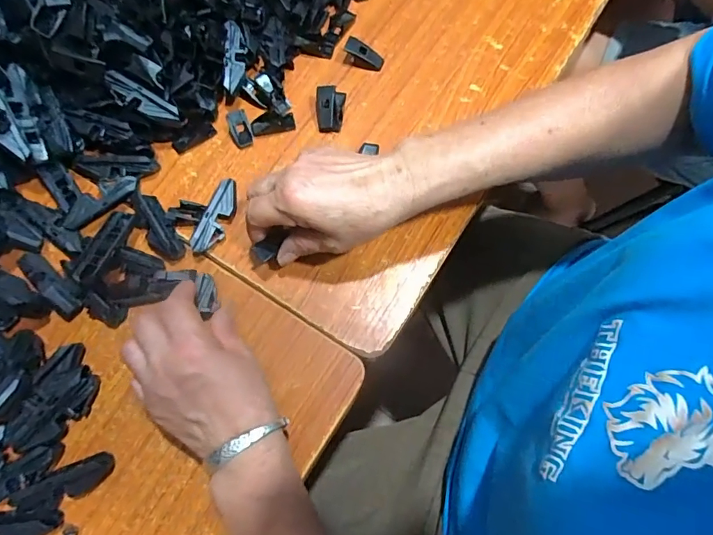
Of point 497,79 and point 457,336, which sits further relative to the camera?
point 457,336

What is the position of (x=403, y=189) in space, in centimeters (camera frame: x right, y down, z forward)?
(3.3, -5.5, 31.4)

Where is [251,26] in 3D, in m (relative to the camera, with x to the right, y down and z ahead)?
(-0.103, -0.236, 0.441)

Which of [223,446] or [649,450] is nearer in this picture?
[649,450]

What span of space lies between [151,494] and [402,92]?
414 millimetres

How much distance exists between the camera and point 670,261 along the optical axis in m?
0.228

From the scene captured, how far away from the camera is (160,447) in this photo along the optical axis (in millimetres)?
352

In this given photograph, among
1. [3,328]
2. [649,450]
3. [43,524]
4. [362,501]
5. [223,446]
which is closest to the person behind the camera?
[649,450]

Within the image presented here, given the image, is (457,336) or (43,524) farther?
(457,336)

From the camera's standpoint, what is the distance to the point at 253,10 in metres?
0.444

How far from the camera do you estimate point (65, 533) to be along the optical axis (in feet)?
1.118

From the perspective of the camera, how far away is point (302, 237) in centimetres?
35.1

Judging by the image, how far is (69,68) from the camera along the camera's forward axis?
0.378 m

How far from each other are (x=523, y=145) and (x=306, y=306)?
20.8 centimetres

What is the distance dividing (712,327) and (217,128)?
41.5 centimetres

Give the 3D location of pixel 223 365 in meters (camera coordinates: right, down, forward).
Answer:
(-0.091, 0.067, 0.309)

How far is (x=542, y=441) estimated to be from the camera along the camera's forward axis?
0.259 m

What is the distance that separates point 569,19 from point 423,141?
273 millimetres

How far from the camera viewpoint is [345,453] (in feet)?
1.542

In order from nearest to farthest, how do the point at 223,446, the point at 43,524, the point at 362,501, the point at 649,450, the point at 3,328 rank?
the point at 649,450 → the point at 223,446 → the point at 43,524 → the point at 3,328 → the point at 362,501

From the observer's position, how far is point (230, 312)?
15.19 inches

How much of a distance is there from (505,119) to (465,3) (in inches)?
9.10

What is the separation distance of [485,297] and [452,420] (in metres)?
0.134
